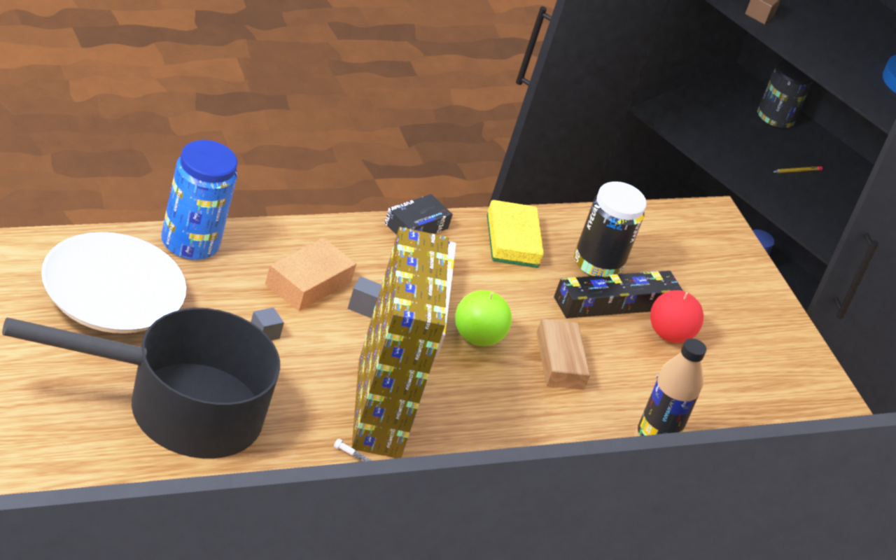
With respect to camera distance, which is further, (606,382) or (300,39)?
(300,39)

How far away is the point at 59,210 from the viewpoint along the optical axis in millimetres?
4093

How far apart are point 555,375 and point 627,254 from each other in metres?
0.28

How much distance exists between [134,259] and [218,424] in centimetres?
34.7

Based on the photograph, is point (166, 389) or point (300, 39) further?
point (300, 39)

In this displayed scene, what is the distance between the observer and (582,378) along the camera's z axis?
10.075ft

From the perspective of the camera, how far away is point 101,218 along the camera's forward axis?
13.466ft

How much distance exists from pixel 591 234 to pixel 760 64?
1.28 m

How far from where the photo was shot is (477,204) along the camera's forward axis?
440.6 centimetres

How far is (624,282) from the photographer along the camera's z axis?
322.3 centimetres

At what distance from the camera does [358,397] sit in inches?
115.41

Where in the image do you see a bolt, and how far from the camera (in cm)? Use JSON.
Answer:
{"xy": [350, 451], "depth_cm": 287.8}

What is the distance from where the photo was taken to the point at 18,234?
9.984 feet

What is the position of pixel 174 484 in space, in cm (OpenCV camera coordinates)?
(-27.7, 20.7, 236.0)

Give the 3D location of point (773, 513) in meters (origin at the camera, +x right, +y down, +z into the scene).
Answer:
(0.384, 0.276, 2.753)

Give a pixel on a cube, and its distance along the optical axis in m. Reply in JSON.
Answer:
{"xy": [268, 322], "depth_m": 2.988}

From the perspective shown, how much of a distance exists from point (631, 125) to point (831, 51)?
44.7cm

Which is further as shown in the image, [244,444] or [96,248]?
[96,248]

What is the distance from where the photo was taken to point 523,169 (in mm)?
3947
